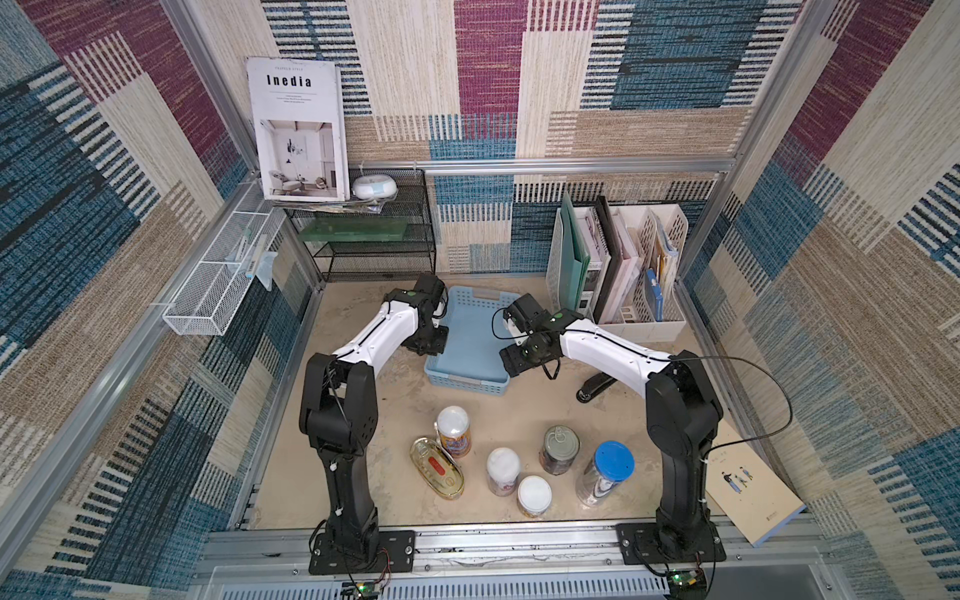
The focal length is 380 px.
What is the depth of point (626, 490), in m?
0.827
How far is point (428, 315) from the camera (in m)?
0.734
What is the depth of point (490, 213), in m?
1.100
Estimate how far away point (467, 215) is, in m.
1.101
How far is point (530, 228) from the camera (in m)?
1.142
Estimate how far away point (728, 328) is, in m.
1.044
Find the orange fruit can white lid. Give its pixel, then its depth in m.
(535, 492), 0.759 m
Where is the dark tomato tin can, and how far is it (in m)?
(561, 445), 0.784 m
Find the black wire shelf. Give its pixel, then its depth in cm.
(385, 231), 101.9 cm
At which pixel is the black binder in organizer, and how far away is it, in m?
(604, 209), 0.939 m
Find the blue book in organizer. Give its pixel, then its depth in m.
(651, 275), 0.976 m
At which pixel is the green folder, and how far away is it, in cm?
(574, 260), 83.0 cm
